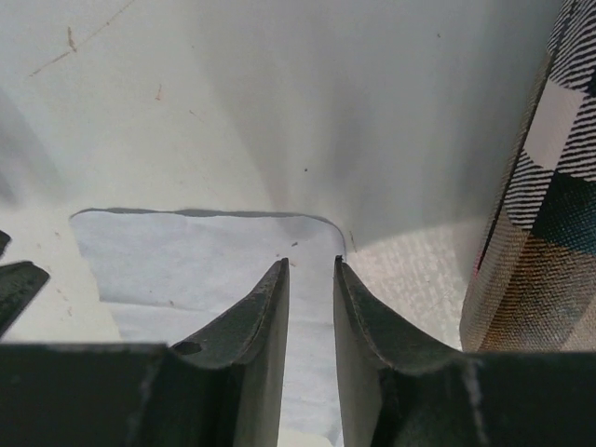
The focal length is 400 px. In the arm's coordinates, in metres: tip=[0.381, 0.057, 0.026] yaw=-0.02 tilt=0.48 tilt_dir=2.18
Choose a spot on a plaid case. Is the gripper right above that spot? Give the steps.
Plaid case: pixel (589, 279)
Going straight down, the gripper lands at: (319, 250)
Gap right in the image ~ 0.076 m
Gap up in the image ~ 0.031 m (measured parallel to the ground, though from here the point appears below the landing spot)
Image right, in the arm's axes = (cos(yaw), sin(yaw)) = (cos(-0.02), sin(-0.02)) = (1.000, -0.020)
Image up, in the arm's axes = (-sin(yaw), cos(yaw)) = (0.020, 1.000)
Move = gap right * image right + gap up * image up = 0.076 * (1.000, -0.020) + 0.031 * (0.020, 1.000) = (0.077, 0.029) m
Target = tip + move = (0.381, 0.057) + (0.077, 0.029) = (0.458, 0.086) m
Distance to move = sqrt(0.077**2 + 0.029**2) = 0.082 m
Lined up (within 0.02 m)? 0.082 >= 0.02, so no
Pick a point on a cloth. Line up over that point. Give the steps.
Cloth: pixel (178, 264)
Going straight down, the gripper lands at: (319, 250)
Gap right in the image ~ -0.069 m
Gap up in the image ~ -0.020 m
Image right, in the arm's axes = (cos(yaw), sin(yaw)) = (cos(-0.02), sin(-0.02)) = (1.000, -0.020)
Image up, in the arm's axes = (-sin(yaw), cos(yaw)) = (0.020, 1.000)
Move = gap right * image right + gap up * image up = -0.069 * (1.000, -0.020) + (-0.020) * (0.020, 1.000) = (-0.069, -0.019) m
Target = tip + move = (0.381, 0.057) + (-0.069, -0.019) = (0.312, 0.038) m
Distance to move = sqrt((-0.069)**2 + (-0.019)**2) = 0.072 m
Lined up already (within 0.02 m)? 0.072 >= 0.02, so no
